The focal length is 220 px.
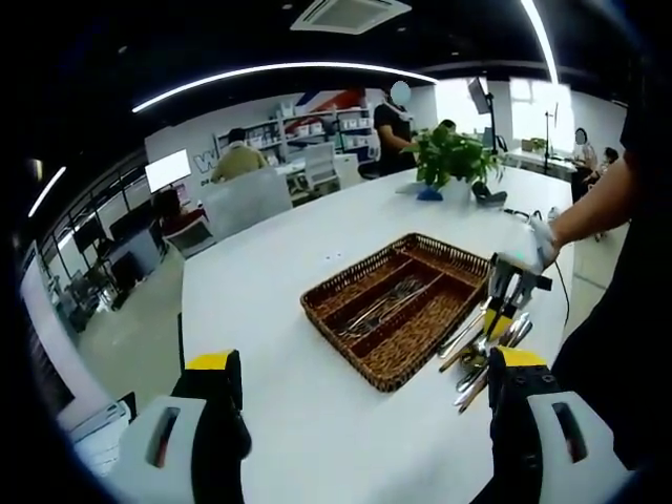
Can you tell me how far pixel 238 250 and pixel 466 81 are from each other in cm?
600.5

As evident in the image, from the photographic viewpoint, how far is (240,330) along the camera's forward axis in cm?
42.8

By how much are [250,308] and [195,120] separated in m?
5.335

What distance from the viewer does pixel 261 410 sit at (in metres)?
0.269

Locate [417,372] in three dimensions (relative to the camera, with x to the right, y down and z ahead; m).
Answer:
(0.091, 0.175, 0.305)

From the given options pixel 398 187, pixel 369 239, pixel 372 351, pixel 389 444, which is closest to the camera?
pixel 389 444

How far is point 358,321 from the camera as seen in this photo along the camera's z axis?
0.410m

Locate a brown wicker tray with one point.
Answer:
[315, 305]

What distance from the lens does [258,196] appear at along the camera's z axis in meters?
1.039

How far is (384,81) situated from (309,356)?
6.936 metres

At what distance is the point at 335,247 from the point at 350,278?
0.679ft

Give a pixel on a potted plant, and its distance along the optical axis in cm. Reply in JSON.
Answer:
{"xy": [454, 158], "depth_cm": 69.5}

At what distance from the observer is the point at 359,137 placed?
16.358ft

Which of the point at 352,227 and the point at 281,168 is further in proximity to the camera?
the point at 281,168

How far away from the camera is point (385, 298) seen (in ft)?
1.478

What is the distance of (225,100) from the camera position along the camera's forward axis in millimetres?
3293

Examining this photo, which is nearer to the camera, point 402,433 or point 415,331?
point 402,433

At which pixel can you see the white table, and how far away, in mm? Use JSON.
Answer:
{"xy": [273, 273], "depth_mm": 605}

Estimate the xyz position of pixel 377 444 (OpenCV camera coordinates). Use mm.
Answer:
(25, 242, 215)

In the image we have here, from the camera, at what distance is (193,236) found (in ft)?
4.894
